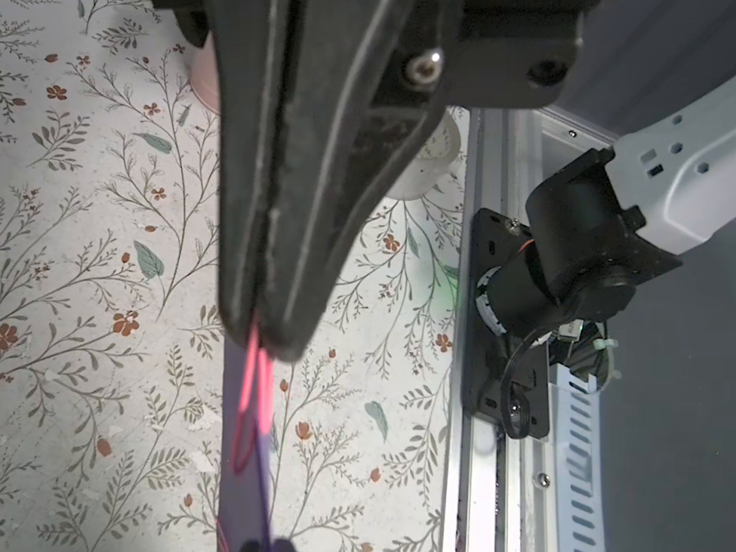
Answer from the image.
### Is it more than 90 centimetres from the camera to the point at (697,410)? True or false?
false

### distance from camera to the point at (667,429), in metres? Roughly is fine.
approximately 0.50 metres

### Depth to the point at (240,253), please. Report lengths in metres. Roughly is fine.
approximately 0.08 metres

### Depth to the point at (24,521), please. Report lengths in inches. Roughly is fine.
approximately 10 inches

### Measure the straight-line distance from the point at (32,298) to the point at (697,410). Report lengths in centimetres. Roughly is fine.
approximately 56 centimetres

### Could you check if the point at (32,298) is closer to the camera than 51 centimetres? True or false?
true

